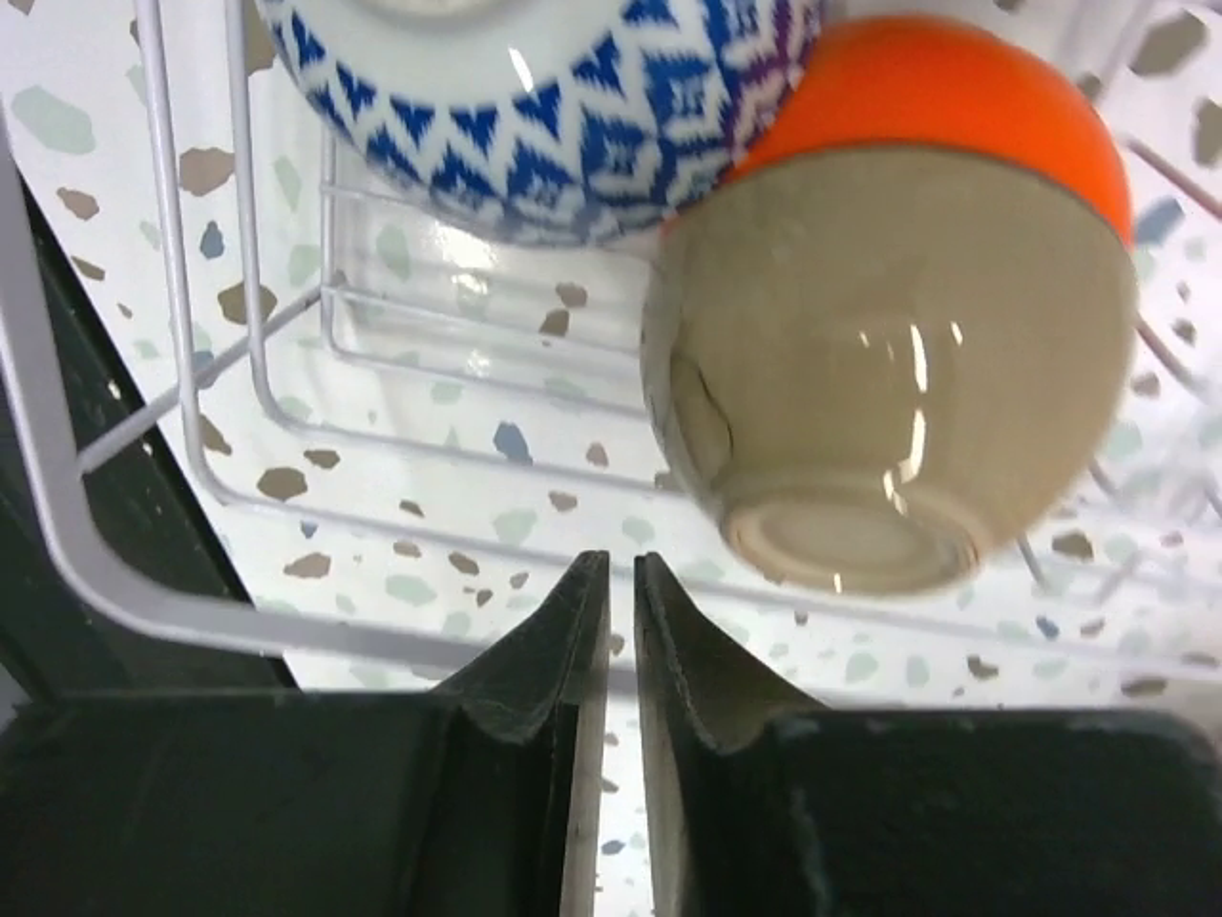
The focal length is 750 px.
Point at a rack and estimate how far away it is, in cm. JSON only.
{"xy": [1148, 524], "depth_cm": 29.1}
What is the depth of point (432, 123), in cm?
12.6
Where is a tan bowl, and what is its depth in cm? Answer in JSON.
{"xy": [888, 329], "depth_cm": 13.4}
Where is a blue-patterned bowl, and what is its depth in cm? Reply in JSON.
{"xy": [541, 123], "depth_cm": 12.3}
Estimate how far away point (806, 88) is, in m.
0.151
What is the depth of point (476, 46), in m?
0.114
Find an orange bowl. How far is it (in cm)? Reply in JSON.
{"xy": [930, 81], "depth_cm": 14.7}
